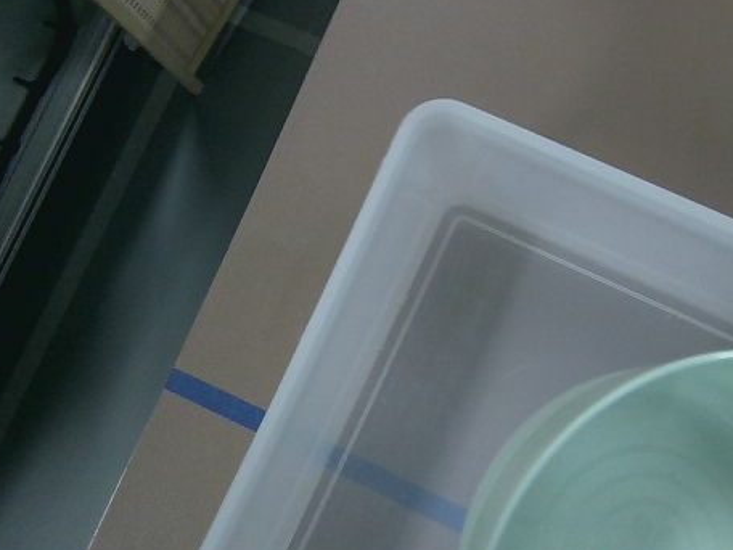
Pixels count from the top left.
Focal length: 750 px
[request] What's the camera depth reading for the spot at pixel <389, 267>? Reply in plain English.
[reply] About 28.7 cm.
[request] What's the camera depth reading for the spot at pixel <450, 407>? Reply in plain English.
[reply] About 31.4 cm.
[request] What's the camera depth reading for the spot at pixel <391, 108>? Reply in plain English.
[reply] About 33.3 cm.
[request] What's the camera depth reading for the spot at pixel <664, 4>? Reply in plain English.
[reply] About 32.0 cm.
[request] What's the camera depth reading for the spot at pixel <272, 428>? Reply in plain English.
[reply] About 22.3 cm.
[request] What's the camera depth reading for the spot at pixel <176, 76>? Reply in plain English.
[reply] About 105.2 cm.
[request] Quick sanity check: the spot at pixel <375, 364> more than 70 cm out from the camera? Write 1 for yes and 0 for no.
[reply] 0
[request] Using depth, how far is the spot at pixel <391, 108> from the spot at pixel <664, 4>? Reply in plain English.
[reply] The distance is about 13.0 cm.
